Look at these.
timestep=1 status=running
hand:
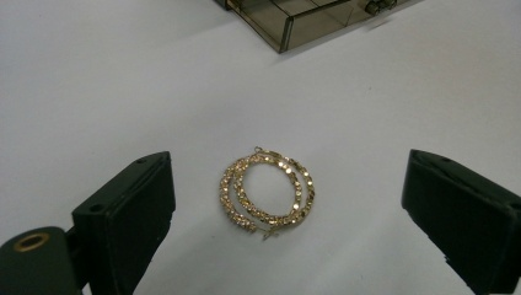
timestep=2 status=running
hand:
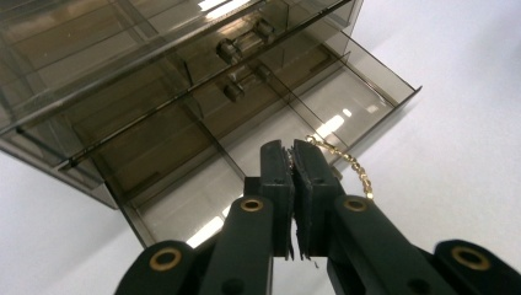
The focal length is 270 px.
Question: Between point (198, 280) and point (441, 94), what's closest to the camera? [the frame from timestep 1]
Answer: point (198, 280)

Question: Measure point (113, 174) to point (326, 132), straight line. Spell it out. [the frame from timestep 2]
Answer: one hundred fifty-seven millimetres

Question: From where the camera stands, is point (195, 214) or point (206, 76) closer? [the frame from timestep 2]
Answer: point (206, 76)

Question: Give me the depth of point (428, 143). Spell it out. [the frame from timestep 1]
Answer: one hundred seventy-six millimetres

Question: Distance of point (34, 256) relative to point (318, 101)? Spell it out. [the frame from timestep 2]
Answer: two hundred thirty-six millimetres

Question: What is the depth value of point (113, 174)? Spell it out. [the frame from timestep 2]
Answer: one hundred sixty millimetres

